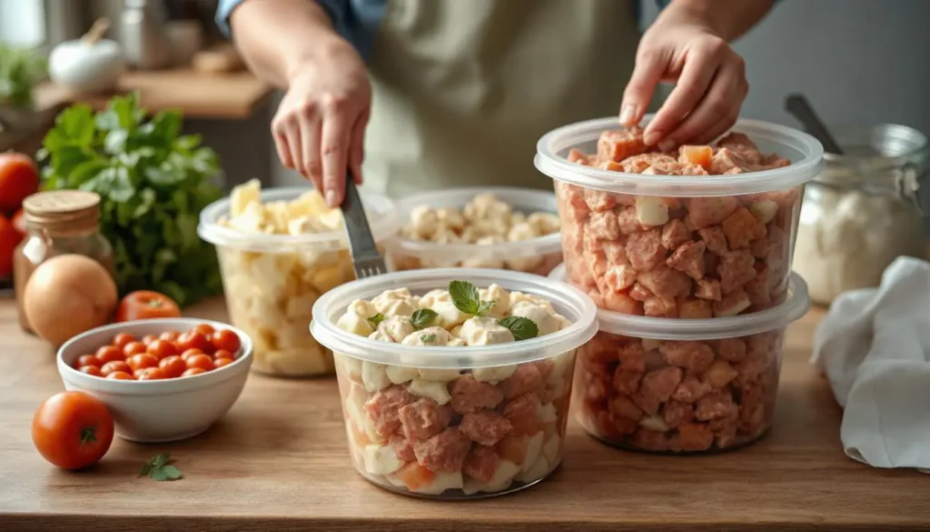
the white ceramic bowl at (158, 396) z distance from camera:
117.3 centimeters
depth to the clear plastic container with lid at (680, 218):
111.5 centimeters
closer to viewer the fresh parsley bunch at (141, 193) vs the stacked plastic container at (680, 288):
The stacked plastic container
